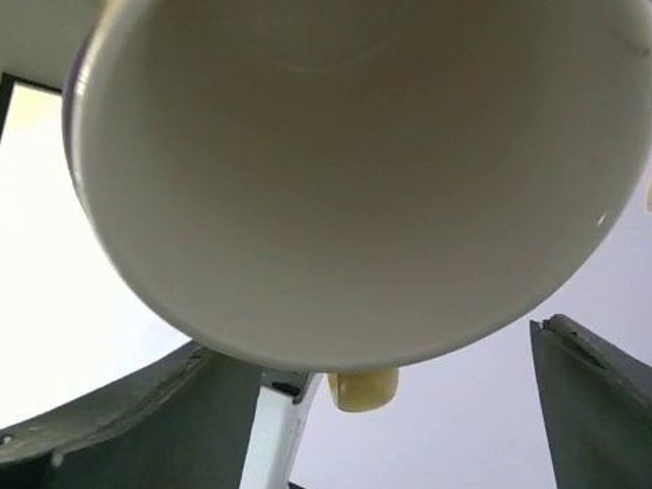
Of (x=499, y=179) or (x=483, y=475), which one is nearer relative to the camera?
(x=499, y=179)

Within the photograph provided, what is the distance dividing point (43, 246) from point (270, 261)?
214.3cm

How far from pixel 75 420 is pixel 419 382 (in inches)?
30.60

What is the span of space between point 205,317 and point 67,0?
239.9 centimetres

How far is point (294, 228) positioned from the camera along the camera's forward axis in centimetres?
12.2

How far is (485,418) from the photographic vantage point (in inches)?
31.55

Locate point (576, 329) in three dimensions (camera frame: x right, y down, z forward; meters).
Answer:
(0.051, 0.017, 0.116)

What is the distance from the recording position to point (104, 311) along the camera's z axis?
961mm

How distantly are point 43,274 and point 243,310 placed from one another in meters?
2.155

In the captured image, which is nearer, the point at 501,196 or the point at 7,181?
the point at 501,196

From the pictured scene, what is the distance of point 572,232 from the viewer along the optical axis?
10.3 centimetres

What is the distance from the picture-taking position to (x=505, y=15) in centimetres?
11.0

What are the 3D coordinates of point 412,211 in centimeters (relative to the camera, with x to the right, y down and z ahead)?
(1.8, -0.7, 12.3)

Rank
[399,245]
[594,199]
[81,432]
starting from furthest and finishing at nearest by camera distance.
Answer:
[399,245]
[594,199]
[81,432]

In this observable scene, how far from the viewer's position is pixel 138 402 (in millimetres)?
91

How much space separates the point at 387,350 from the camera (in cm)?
11.2

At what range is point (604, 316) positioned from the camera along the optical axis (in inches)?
29.94

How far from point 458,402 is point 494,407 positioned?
50 millimetres

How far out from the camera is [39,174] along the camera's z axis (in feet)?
6.755

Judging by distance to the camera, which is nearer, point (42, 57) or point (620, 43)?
point (620, 43)

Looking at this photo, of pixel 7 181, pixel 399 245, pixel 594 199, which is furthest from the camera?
pixel 7 181

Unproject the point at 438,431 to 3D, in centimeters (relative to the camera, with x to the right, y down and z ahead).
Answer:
(15.8, 26.1, 82.1)

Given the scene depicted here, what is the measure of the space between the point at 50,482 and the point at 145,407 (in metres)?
0.026
